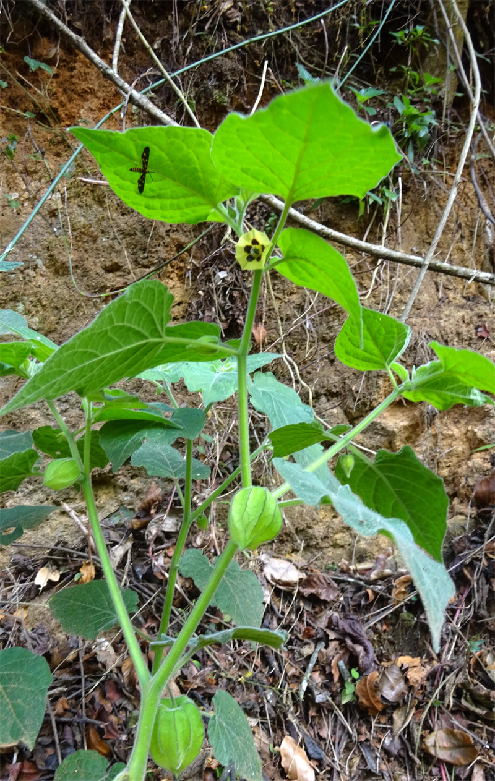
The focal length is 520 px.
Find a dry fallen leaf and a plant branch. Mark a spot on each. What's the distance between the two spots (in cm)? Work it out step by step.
Dry fallen leaf: at (451, 747), depth: about 42.7 cm
Plant branch: at (175, 556), depth: about 28.1 cm
Gap across the image: about 28.9 cm
Depth gap = 42.7 - 28.1 = 14.6 cm
Straight-line distance = sqrt(gap across the image^2 + depth gap^2) = sqrt(28.9^2 + 14.6^2) = 32.4 cm
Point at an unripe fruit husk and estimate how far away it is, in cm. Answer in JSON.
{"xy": [177, 734], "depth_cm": 23.4}
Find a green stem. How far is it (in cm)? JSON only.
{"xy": [106, 563], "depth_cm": 24.8}
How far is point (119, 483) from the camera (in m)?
0.544
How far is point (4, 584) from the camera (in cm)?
45.2
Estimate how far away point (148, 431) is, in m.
0.266
